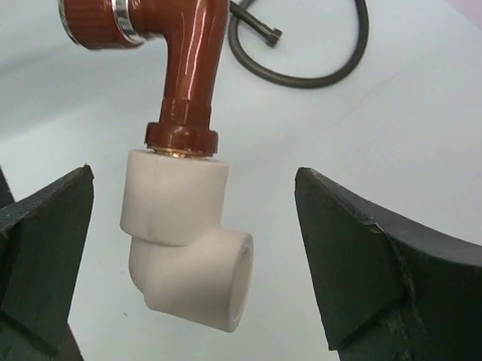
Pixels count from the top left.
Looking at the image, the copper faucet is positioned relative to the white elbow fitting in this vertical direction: up.
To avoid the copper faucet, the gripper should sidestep right.
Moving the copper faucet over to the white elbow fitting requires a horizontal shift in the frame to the right.
